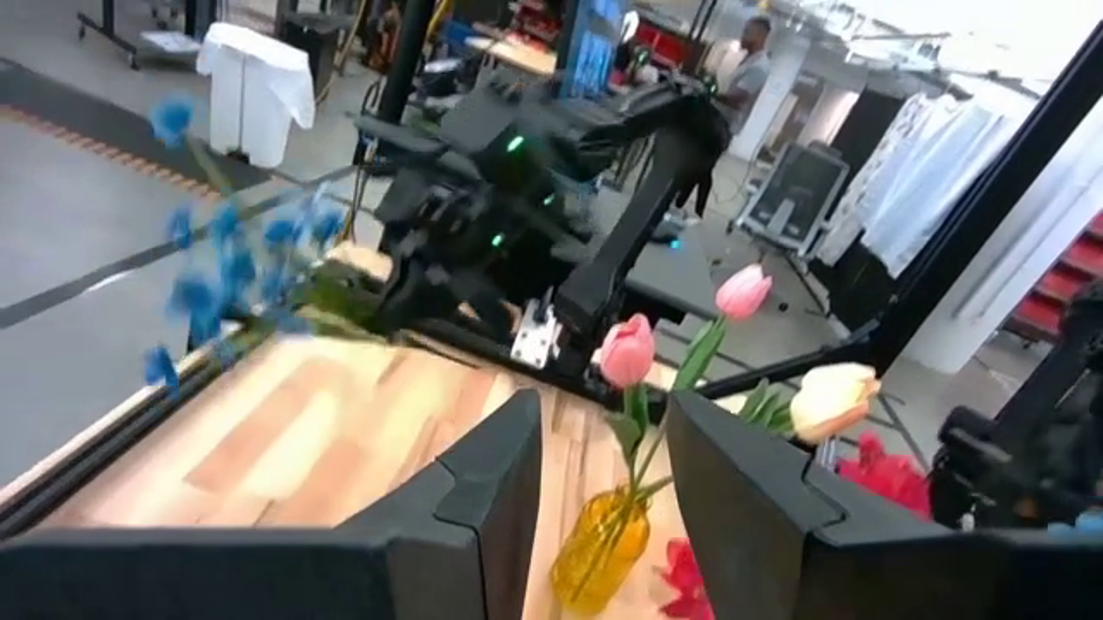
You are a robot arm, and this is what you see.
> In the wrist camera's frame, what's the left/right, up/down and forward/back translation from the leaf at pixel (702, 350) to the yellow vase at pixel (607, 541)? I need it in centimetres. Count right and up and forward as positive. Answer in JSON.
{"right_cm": -7.4, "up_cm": -16.8, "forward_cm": 3.0}
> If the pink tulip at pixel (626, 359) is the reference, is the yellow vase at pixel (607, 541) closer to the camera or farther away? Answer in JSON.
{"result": "farther"}
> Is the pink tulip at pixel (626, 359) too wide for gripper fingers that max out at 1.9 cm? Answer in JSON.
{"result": true}
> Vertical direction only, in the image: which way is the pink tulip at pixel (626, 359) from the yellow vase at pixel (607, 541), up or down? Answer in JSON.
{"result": "up"}
